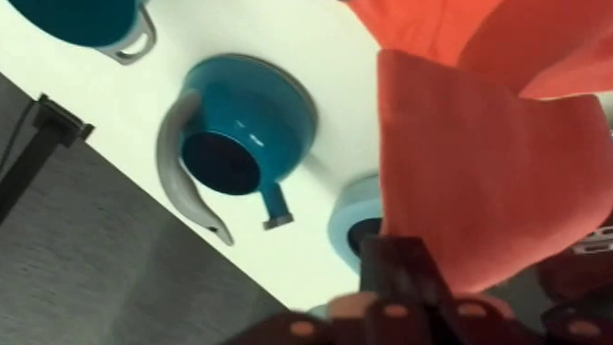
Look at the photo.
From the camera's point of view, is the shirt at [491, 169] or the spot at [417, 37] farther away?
I think the spot at [417, 37].

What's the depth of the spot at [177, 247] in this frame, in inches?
Maybe 40.6 inches.

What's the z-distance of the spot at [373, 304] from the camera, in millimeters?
That's 129 millimeters.

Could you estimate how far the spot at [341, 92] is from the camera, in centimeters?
56.0 centimeters.

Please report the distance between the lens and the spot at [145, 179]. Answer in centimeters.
The camera is 74.0 centimeters from the spot at [145, 179].

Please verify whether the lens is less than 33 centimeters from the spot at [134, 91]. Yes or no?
No

